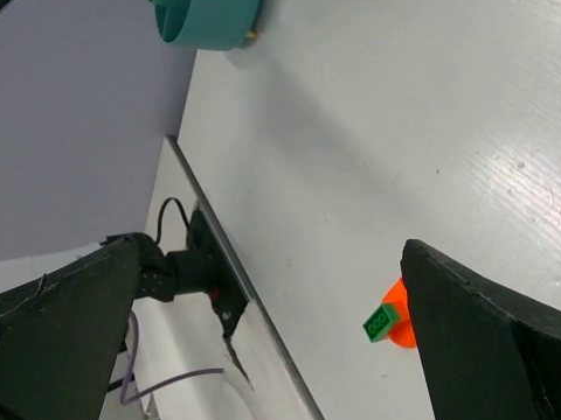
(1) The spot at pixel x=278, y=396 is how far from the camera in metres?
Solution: 0.534 metres
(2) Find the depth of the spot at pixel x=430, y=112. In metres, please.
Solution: 0.336 metres
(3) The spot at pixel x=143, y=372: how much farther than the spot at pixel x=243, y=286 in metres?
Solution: 0.465 metres
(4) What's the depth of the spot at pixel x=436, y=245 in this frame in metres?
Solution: 0.338 metres
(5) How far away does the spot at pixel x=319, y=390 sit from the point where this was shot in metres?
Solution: 0.473 metres
